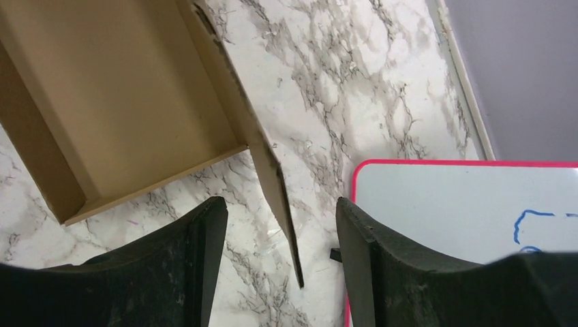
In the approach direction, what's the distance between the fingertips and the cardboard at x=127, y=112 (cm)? About 17.3 cm, forward only.
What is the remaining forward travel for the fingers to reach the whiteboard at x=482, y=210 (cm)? Still 7.6 cm.
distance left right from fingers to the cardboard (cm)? Close to 17.6 cm left.
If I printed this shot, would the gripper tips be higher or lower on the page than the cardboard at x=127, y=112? The gripper tips are lower in the shot.
